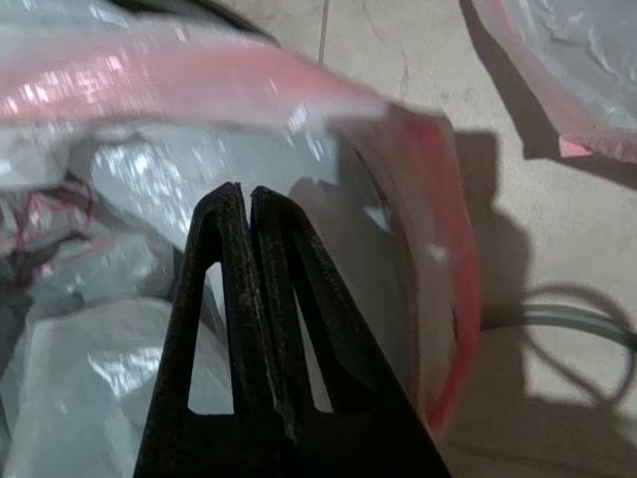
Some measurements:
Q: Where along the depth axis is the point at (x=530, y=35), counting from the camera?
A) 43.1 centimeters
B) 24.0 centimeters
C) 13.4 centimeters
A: A
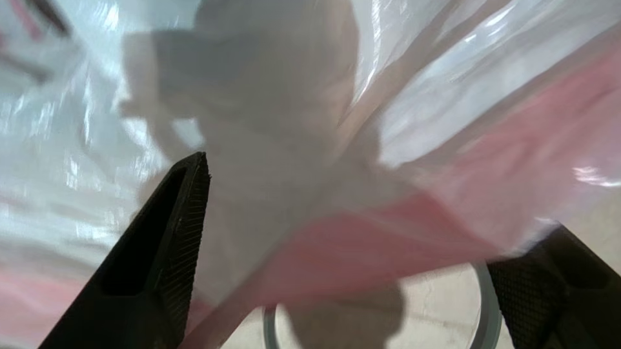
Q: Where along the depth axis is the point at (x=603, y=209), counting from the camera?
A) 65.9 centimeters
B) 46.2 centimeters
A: B
